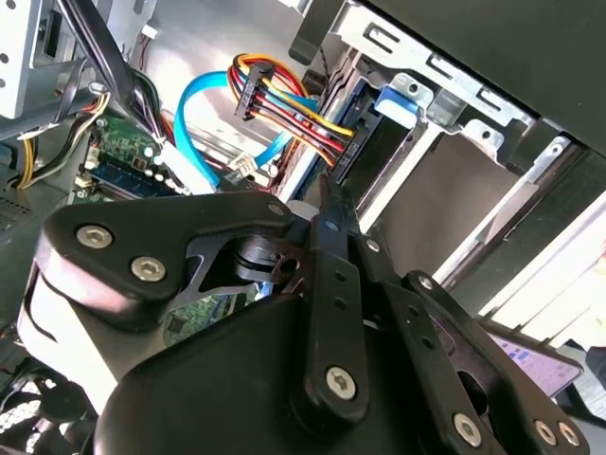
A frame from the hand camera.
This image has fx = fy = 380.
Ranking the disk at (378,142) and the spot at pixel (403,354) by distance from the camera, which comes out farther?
the disk at (378,142)
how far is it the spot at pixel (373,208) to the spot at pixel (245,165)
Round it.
roughly 5 in
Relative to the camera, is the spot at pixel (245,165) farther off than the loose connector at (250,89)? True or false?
true
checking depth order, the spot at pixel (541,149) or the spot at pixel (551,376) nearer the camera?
the spot at pixel (541,149)
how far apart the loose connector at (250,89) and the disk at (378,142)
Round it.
roughly 2 in
